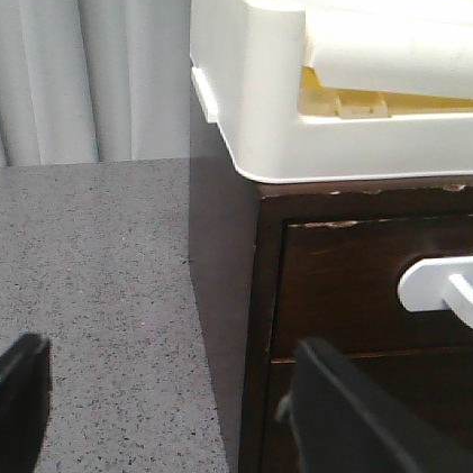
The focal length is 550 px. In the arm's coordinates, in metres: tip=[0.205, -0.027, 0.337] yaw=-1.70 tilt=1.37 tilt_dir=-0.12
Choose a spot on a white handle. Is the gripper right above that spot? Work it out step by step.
White handle: pixel (437, 283)
Going straight down, the gripper lands: below the image
Gap right in the image ~ 0.124 m
Gap up in the image ~ 0.122 m
Image right, in the arm's axes = (cos(yaw), sin(yaw)) = (cos(-1.70), sin(-1.70)) = (-0.129, -0.992)
Image up, in the arm's axes = (-sin(yaw), cos(yaw)) = (0.992, -0.129)
Move = gap right * image right + gap up * image up = 0.124 * (-0.129, -0.992) + 0.122 * (0.992, -0.129) = (0.105, -0.139) m
Target = tip + move = (0.205, -0.027) + (0.105, -0.139) = (0.310, -0.166) m
Length of the move = sqrt(0.105**2 + (-0.139)**2) = 0.174 m
Lined up (within 0.02 m)? 0.174 >= 0.02, so no
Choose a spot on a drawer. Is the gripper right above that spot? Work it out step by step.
Drawer: pixel (343, 267)
Going straight down, the gripper lands: below the image
Gap right in the image ~ 0.080 m
Gap up in the image ~ 0.123 m
Image right, in the arm's axes = (cos(yaw), sin(yaw)) = (cos(-1.70), sin(-1.70)) = (-0.129, -0.992)
Image up, in the arm's axes = (-sin(yaw), cos(yaw)) = (0.992, -0.129)
Move = gap right * image right + gap up * image up = 0.080 * (-0.129, -0.992) + 0.123 * (0.992, -0.129) = (0.112, -0.095) m
Target = tip + move = (0.205, -0.027) + (0.112, -0.095) = (0.317, -0.122) m
Length of the move = sqrt(0.112**2 + (-0.095)**2) = 0.147 m
Lined up (within 0.02 m)? 0.147 >= 0.02, so no
